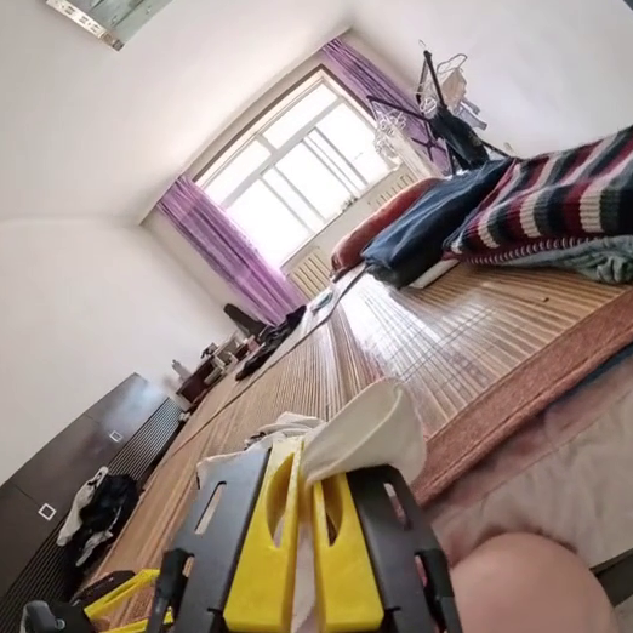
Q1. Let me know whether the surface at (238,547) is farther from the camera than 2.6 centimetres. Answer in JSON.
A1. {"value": true}

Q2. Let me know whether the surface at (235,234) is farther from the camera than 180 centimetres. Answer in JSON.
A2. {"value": true}

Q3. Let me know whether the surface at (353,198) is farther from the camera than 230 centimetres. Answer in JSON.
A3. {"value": true}

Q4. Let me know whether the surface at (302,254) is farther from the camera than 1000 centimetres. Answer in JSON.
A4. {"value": false}

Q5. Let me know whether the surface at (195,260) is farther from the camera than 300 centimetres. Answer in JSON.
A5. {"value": true}

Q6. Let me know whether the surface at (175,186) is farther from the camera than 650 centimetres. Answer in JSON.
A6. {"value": false}

